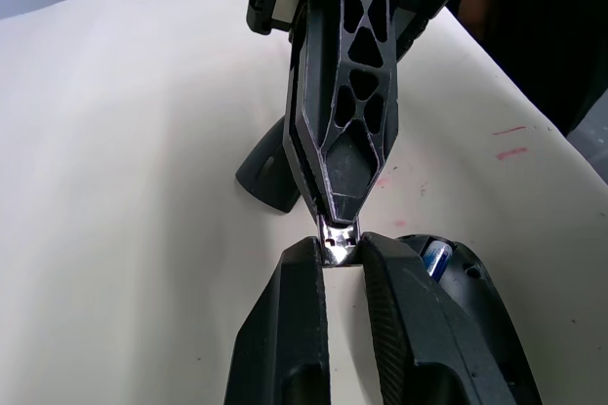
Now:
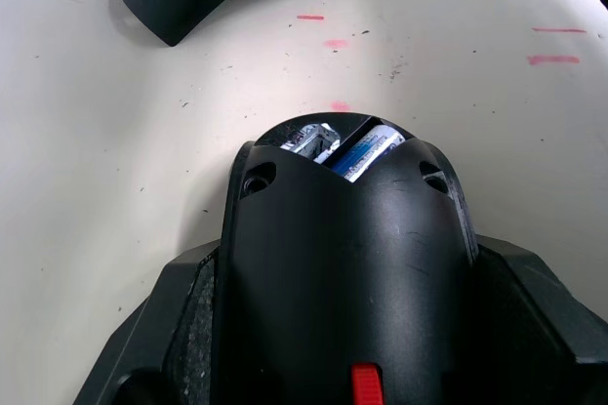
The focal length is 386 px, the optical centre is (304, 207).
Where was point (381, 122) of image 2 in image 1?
[430, 233]
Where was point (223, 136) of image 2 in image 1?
hidden
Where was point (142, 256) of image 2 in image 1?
[333, 340]
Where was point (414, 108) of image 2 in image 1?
[441, 211]
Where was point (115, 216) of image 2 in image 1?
hidden
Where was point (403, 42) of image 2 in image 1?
[419, 168]
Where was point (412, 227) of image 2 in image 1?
[468, 290]
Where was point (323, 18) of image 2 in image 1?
hidden
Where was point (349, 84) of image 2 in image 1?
[399, 207]
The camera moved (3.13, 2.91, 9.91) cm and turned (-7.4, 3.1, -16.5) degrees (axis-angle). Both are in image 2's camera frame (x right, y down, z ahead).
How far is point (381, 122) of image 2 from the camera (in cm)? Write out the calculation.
In image 1: (430, 233)
Lens distortion: small
With the camera's turn undone = (430, 233) rotated by (7.4, -3.1, 16.5) degrees = (402, 215)
Parallax in y = 215 - 122 = 93 px
Pixels from centre = 215 - 207 = 8 px
Depth = (focal length * move down - pixels from centre * move ahead) / parallax = (386 * 2.91 - 8 * 9.91) / 93 = (1123.26 - 79.28) / 93 = 1043.98 / 93 = 11.2 cm
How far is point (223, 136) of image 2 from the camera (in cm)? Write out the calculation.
In image 1: hidden, so can't triangulate
Depth by eye ≈ 12.6 cm
